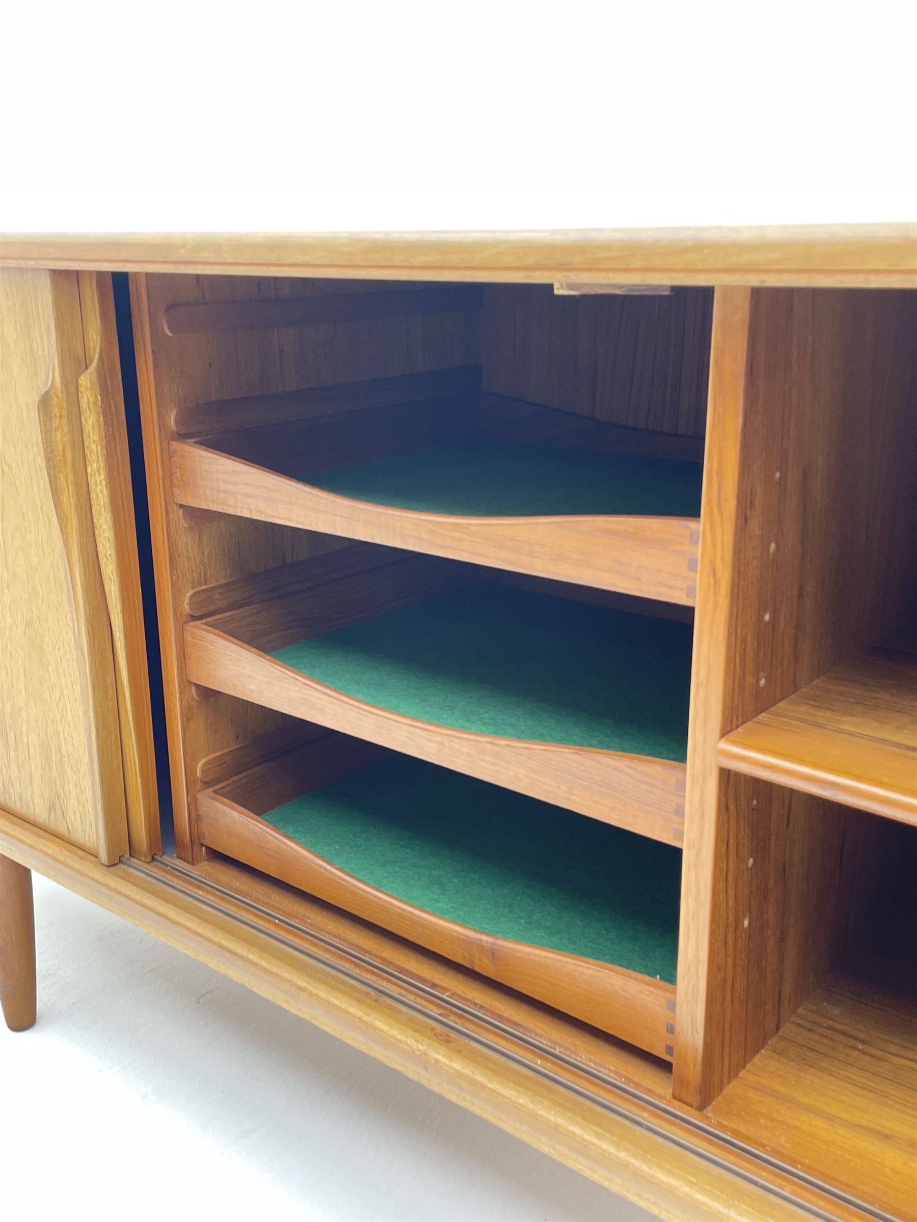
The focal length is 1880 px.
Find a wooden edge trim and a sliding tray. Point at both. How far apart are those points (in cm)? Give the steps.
Wooden edge trim: at (457, 536), depth ≈ 131.2 cm
Sliding tray: at (457, 480), depth ≈ 153.9 cm
Gap across the image ≈ 5.5 cm
Depth gap = 153.9 - 131.2 = 22.7 cm
Distance = √(gap across the image² + depth gap²) = √(5.5² + 22.7²) = 23.4 cm
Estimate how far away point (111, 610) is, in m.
1.519
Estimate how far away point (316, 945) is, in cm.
144.9
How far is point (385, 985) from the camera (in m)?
1.396
